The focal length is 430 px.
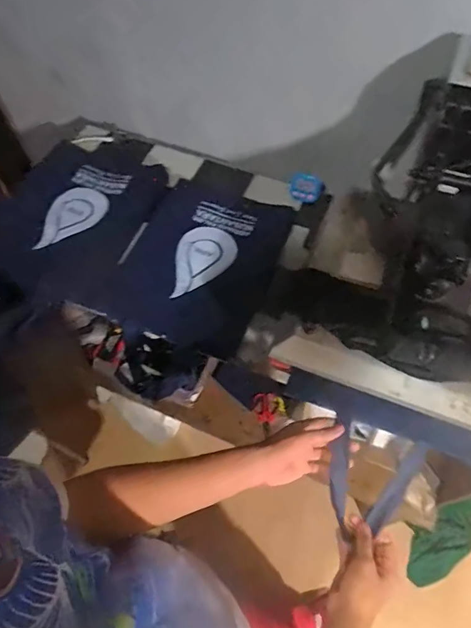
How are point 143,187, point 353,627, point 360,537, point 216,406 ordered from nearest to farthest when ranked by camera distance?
point 353,627, point 360,537, point 143,187, point 216,406

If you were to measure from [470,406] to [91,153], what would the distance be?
42.18 inches

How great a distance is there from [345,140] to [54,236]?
0.719m

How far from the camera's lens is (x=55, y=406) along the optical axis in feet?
4.671

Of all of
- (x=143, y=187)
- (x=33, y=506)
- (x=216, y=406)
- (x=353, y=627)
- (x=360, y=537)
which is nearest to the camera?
(x=33, y=506)

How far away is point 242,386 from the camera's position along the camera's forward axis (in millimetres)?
1266

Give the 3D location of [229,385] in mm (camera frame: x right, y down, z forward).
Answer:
(-17, 211, 1269)

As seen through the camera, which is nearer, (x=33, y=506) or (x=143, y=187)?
(x=33, y=506)

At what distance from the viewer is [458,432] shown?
0.600 meters

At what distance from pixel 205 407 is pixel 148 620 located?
914 millimetres

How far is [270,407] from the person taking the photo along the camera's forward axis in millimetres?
1271

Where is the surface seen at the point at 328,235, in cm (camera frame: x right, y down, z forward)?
(16.1, -13.6, 74.7)

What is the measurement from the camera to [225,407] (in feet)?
4.188

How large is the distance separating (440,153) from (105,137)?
2.620 feet

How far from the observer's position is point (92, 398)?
142.7 centimetres

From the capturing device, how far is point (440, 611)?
1377mm

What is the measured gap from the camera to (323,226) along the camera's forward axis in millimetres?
776

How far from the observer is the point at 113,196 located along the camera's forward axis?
104.7 cm

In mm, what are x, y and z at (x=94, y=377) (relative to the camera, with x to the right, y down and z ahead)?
(-452, 205, 1394)

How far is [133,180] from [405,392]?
78.5 cm

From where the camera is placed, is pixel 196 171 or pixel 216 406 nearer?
pixel 196 171

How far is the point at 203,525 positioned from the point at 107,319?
627 mm

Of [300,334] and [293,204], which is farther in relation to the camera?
[293,204]
